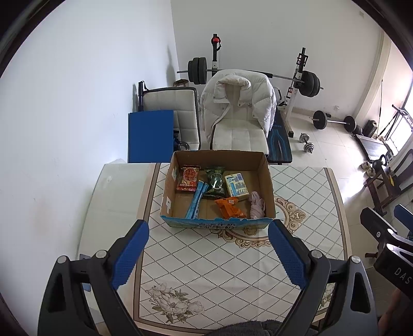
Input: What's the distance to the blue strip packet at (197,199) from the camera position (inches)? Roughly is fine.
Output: 21 inches
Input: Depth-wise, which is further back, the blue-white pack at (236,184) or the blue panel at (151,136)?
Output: the blue panel
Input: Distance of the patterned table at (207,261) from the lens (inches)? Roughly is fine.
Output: 18 inches
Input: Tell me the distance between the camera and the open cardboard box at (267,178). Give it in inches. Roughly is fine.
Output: 20 inches
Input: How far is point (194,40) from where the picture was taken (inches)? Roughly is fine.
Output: 53 inches
